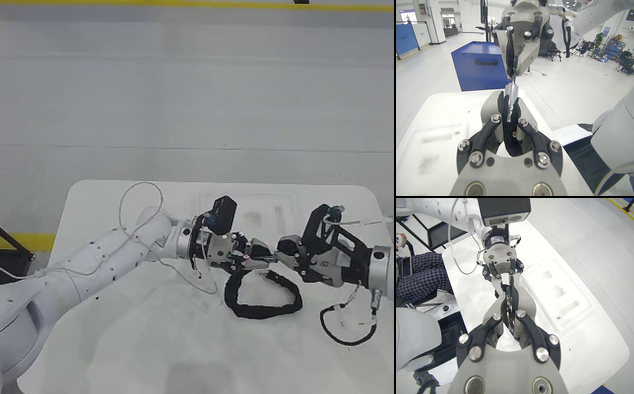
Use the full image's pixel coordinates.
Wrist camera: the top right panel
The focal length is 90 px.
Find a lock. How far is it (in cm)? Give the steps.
Location: (511, 96)
Edges: (508, 122), (512, 82)
Size in pixels = √((512 − 508)² + (122 − 82)²) = 40 px
Real size ≈ 5.2 cm
Distance from the camera = focal length × real size ÷ size in pixels = 90 × 5.2 ÷ 40 = 11.7 cm
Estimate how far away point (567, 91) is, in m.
1.942
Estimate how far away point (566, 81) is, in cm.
237.0
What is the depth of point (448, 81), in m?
1.808
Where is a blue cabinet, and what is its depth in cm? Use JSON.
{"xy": [480, 71], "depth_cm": 58.5}
